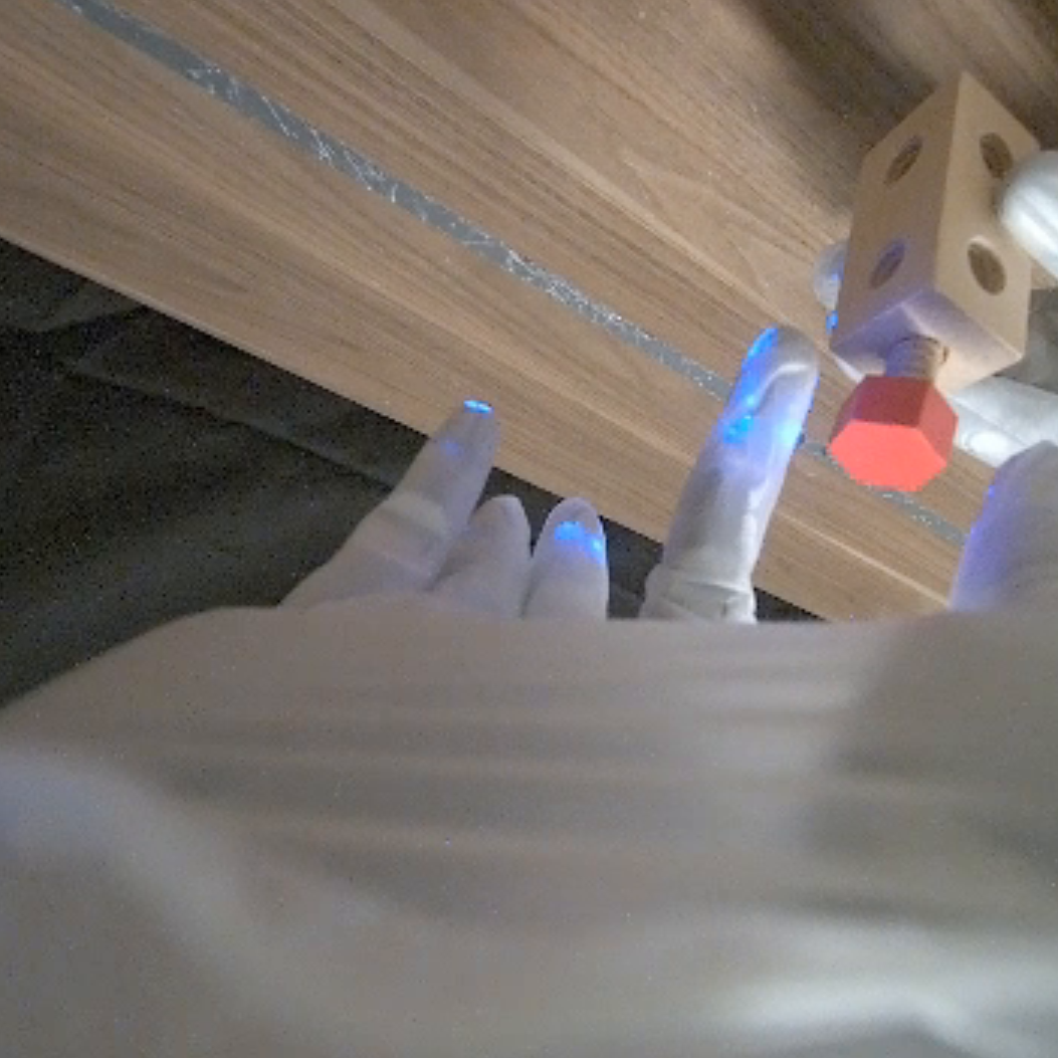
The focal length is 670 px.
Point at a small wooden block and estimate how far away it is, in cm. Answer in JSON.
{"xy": [935, 260], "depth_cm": 13.7}
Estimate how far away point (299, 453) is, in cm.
54.2
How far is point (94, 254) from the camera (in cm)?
44.6
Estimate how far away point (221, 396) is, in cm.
51.5
